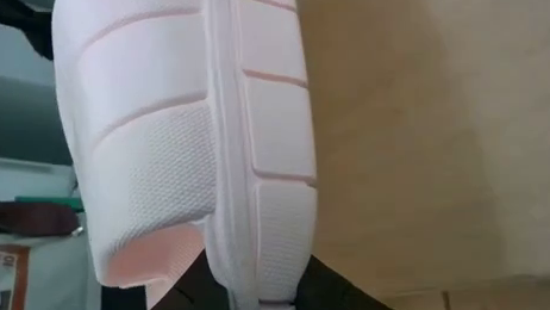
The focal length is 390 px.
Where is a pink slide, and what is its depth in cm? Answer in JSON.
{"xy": [182, 93], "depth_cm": 8.7}
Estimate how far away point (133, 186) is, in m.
0.088
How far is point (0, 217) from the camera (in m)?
0.779
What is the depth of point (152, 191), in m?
0.087
